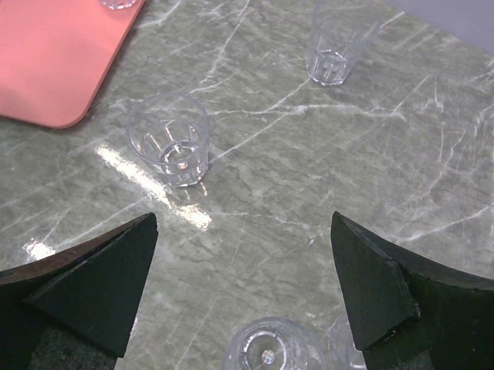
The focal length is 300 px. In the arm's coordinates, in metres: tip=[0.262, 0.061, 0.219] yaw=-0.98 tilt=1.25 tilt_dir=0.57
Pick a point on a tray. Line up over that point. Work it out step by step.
Tray: pixel (46, 62)
Spot straight below the gripper: (242, 268)
Offset right in the picture ≈ -0.285 m
Offset up in the picture ≈ 0.283 m
Picture right, in the arm's axes = (cos(yaw), sin(yaw)) = (cos(-0.98), sin(-0.98)) = (0.557, -0.830)
Picture up, in the arm's axes = (-sin(yaw), cos(yaw)) = (0.830, 0.557)
Move = offset right · picture right + offset up · picture up = -0.285 · (0.557, -0.830) + 0.283 · (0.830, 0.557) = (0.076, 0.394) m
Goal = tip + move = (0.262, 0.061) + (0.076, 0.394) = (0.338, 0.455) m
Length of the move = √(0.076² + 0.394²) = 0.401 m
Already lined up (within 0.02 m)? 0.401 ≥ 0.02, so no
